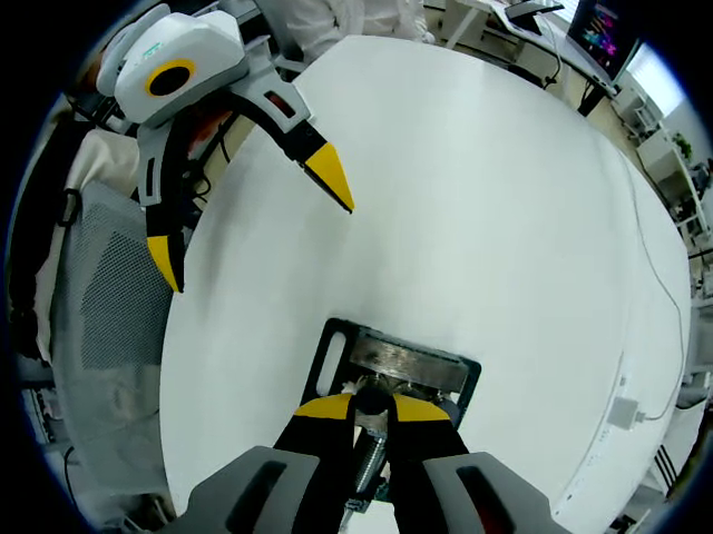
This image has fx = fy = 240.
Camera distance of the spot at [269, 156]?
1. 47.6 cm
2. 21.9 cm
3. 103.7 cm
2
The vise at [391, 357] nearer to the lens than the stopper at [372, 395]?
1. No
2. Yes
1
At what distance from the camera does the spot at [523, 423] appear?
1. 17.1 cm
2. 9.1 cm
1
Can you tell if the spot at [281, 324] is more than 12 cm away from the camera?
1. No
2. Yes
2
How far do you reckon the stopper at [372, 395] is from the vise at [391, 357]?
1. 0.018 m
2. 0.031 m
2
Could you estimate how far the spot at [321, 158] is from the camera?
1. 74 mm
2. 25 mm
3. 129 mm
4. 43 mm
3
